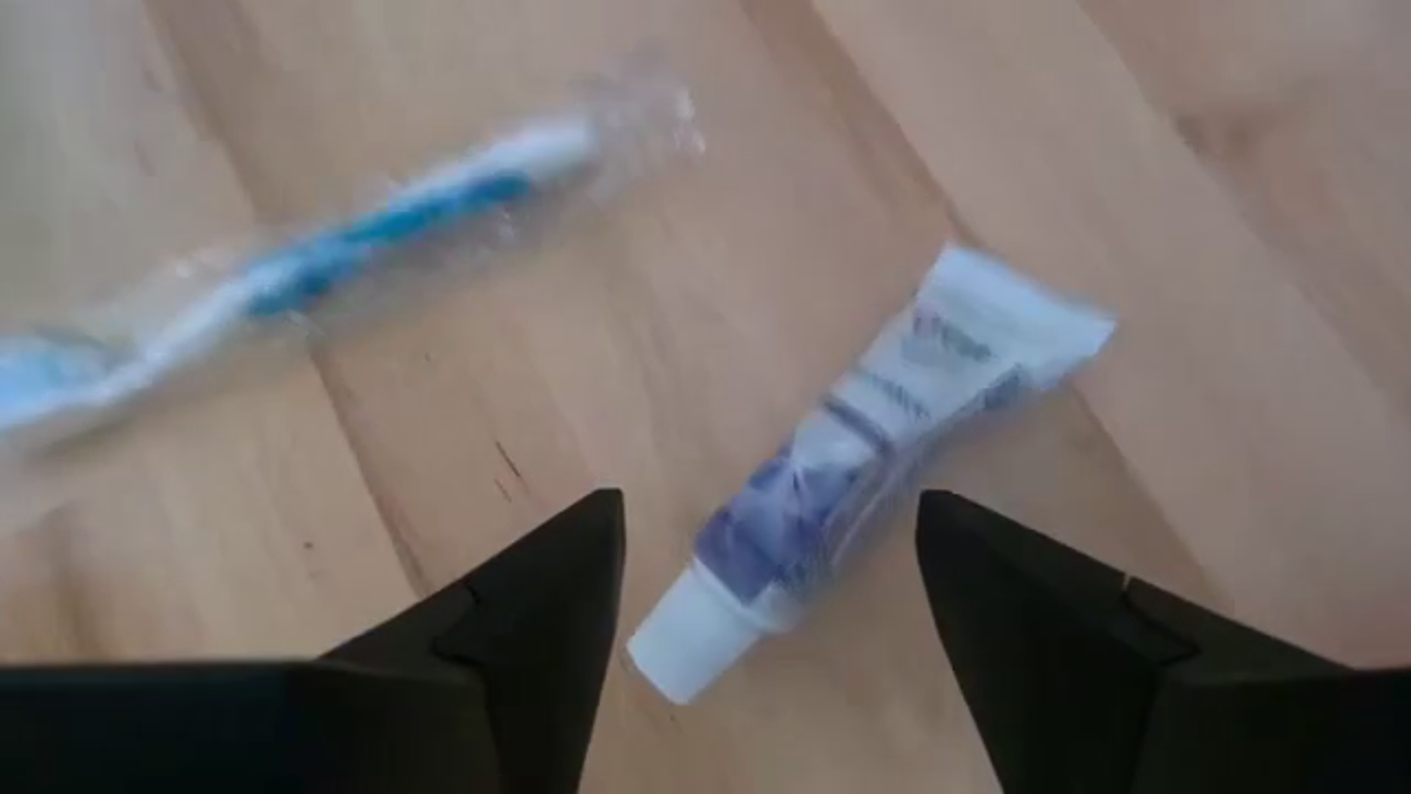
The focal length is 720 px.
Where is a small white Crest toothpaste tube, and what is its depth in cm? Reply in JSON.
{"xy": [986, 340], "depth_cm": 13.0}
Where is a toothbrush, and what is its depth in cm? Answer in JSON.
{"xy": [71, 376], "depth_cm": 16.8}
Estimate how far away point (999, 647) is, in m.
0.08
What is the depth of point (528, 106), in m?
0.17
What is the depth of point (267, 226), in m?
0.18
